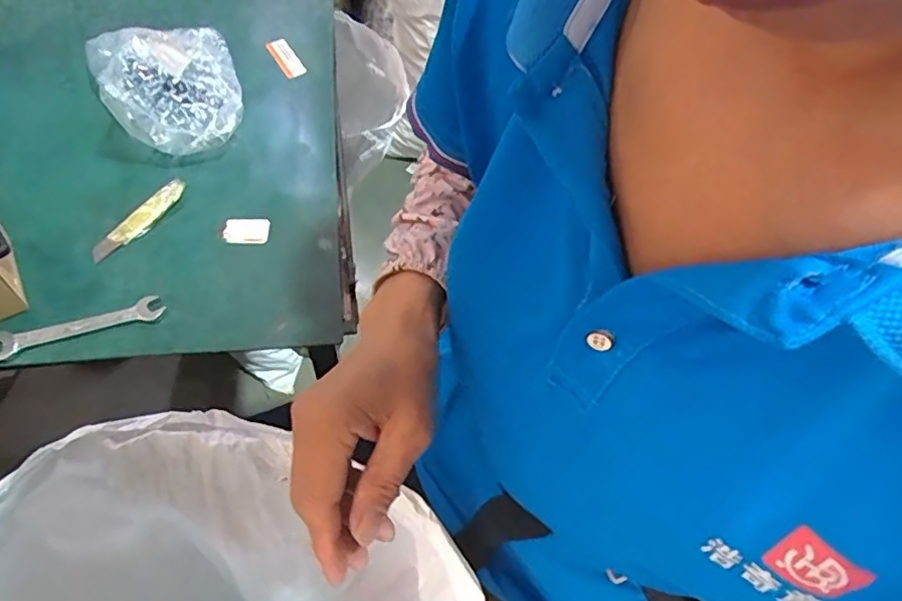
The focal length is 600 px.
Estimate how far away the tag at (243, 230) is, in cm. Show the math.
Edges: (221, 231), (269, 231)
Actual span across the line of sight: about 4.7 cm
Span in pixels = 269 - 221 = 48 px
Depth = focal length * actual span / span in pixels = 600 * 4.7 / 48 = 58.8 cm
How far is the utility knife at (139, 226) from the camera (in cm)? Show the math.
Edges: (93, 260), (185, 183)
Actual span across the line of sight: about 11.9 cm
Span in pixels = sqrt((185 - 93)^2 + (260 - 183)^2) = 120 px
Depth = focal length * actual span / span in pixels = 600 * 11.9 / 120 = 59.5 cm
